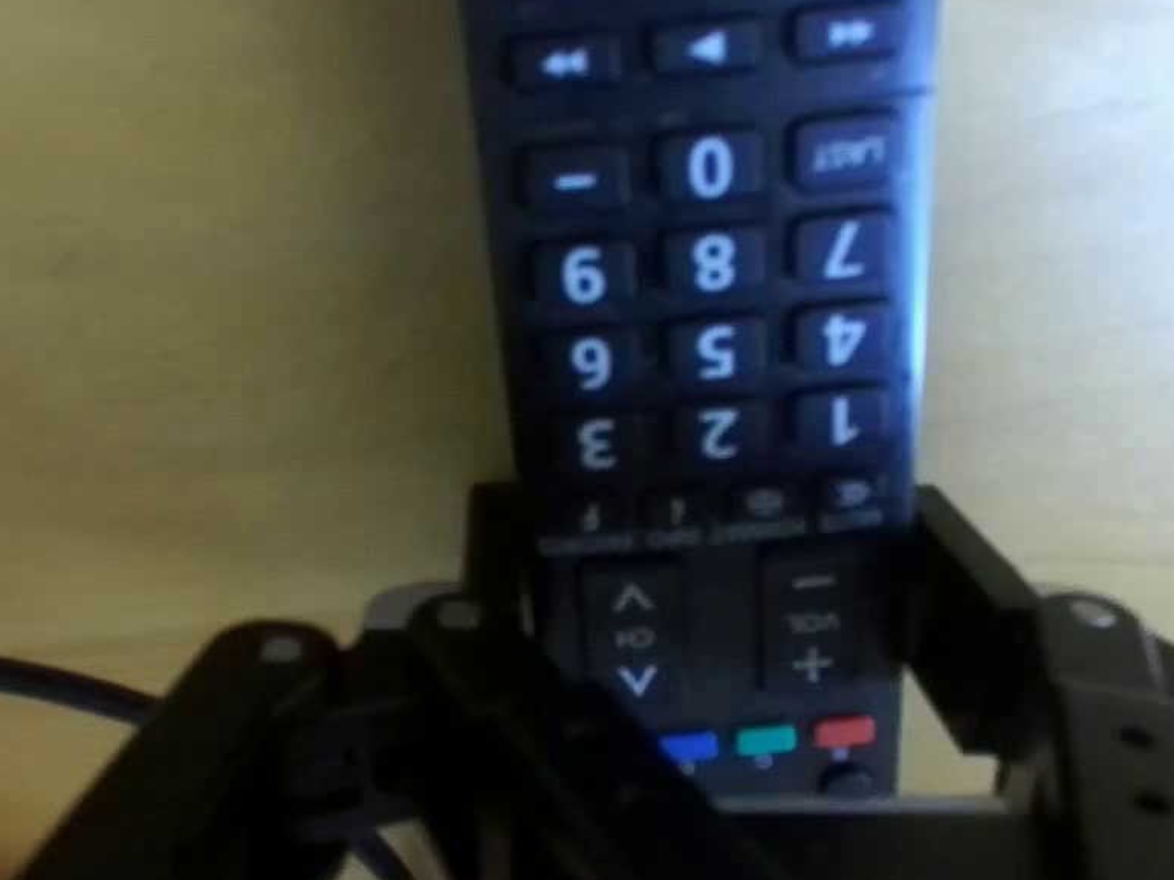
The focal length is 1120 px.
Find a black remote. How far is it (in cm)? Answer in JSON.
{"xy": [700, 17], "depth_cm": 12.2}
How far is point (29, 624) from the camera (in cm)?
19.0
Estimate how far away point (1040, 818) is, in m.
0.094
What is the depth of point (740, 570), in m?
0.147
